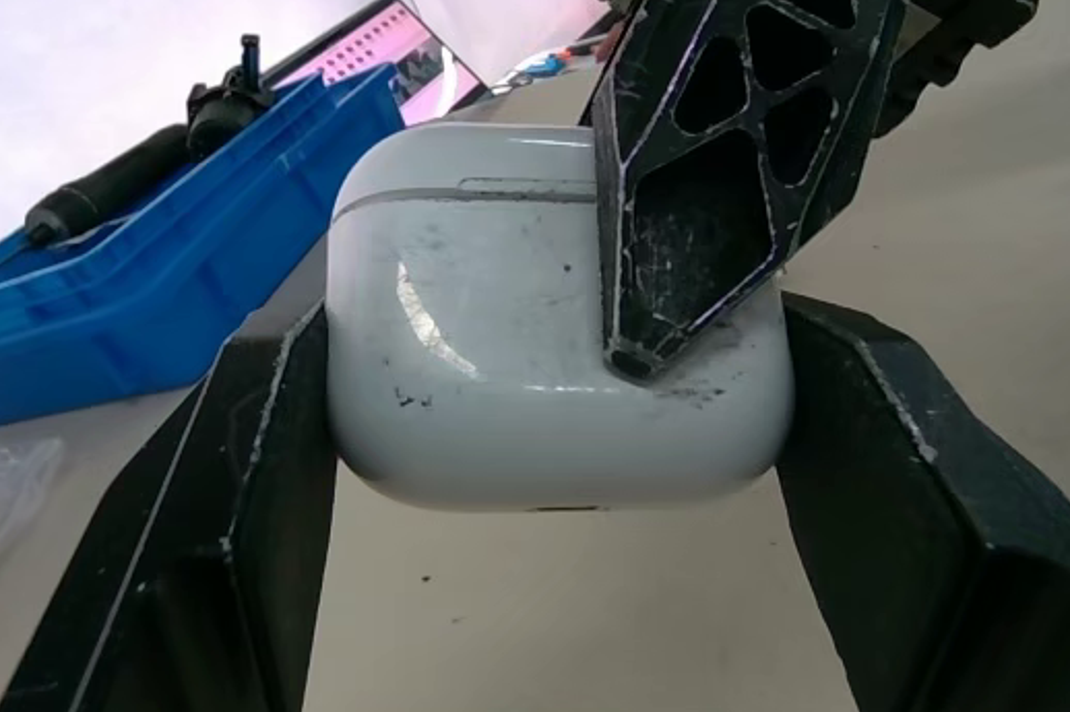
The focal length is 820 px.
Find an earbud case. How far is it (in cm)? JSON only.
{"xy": [467, 325], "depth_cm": 8.1}
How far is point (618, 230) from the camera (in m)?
0.08
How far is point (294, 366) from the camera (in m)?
0.08
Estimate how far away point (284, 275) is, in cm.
49.3
